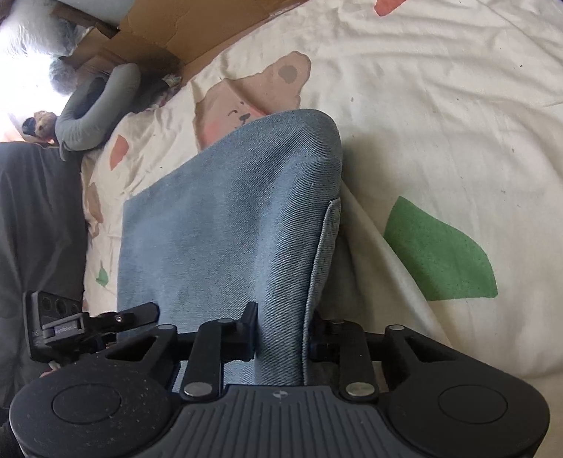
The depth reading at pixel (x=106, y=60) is 52.1 cm.
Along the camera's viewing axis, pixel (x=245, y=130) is 17.2 cm out.
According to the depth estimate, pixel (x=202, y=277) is 16.3 cm from the camera.
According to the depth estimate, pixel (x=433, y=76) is 15.5 cm from the camera.
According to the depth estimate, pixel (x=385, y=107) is 17.8 cm from the camera.
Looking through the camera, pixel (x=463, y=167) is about 13.3 cm away.
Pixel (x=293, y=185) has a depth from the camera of 12.7 cm.
